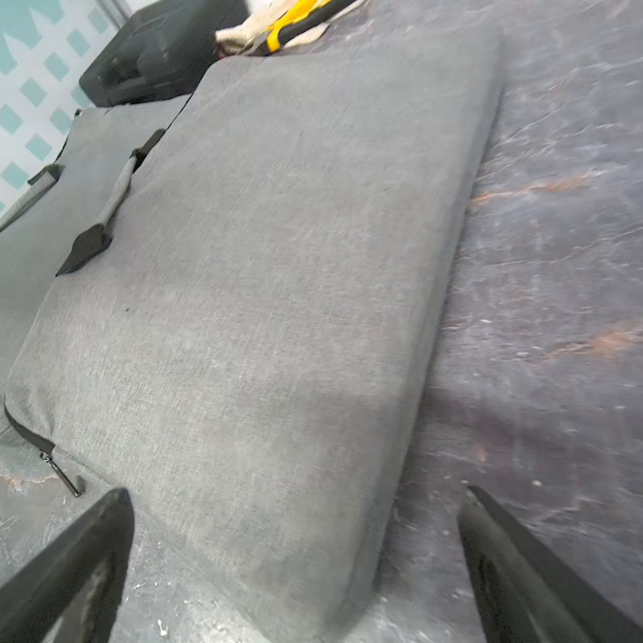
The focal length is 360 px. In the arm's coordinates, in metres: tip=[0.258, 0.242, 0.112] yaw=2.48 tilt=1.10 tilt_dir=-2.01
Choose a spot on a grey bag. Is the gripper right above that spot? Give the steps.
Grey bag: pixel (222, 363)
Going straight down, the gripper lands at: (376, 542)
Error right in the picture ≈ -0.076 m
Error up in the picture ≈ 0.084 m
Picture right, in the arm's axes = (cos(yaw), sin(yaw)) = (cos(2.48), sin(2.48)) = (-0.789, 0.614)
Picture up, in the arm's axes = (-sin(yaw), cos(yaw)) = (-0.614, -0.789)
Move = error right × picture right + error up × picture up = -0.076 × (-0.789, 0.614) + 0.084 × (-0.614, -0.789) = (0.008, -0.113) m
Target = tip + move = (0.258, 0.242) + (0.008, -0.113) = (0.266, 0.129) m
Length of the move = √(0.008² + (-0.113)²) = 0.113 m
Lined up (within 0.02 m)? 0.113 ≥ 0.02, so no
